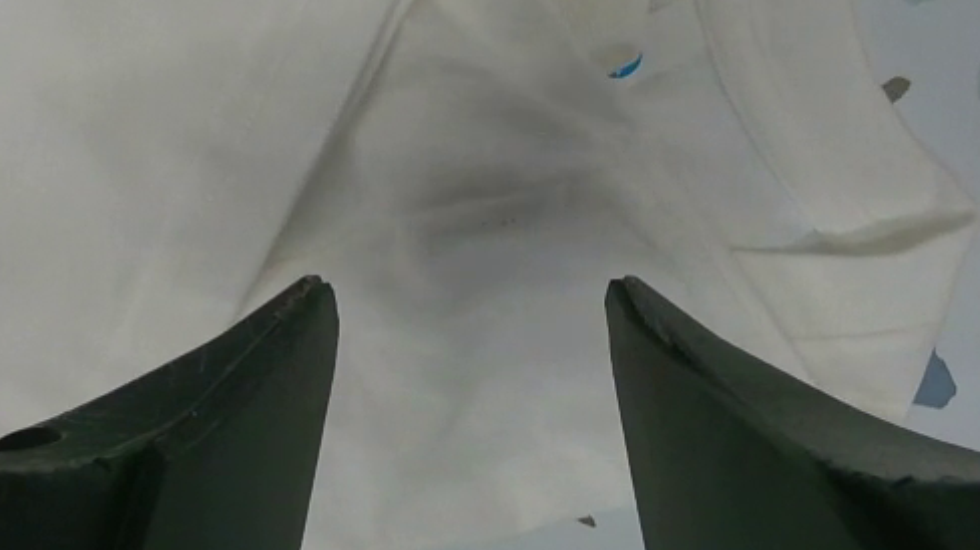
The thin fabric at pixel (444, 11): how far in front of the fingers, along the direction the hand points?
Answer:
about 52 mm
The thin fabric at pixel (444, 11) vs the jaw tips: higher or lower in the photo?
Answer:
higher
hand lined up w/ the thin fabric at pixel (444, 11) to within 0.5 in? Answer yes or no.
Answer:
no
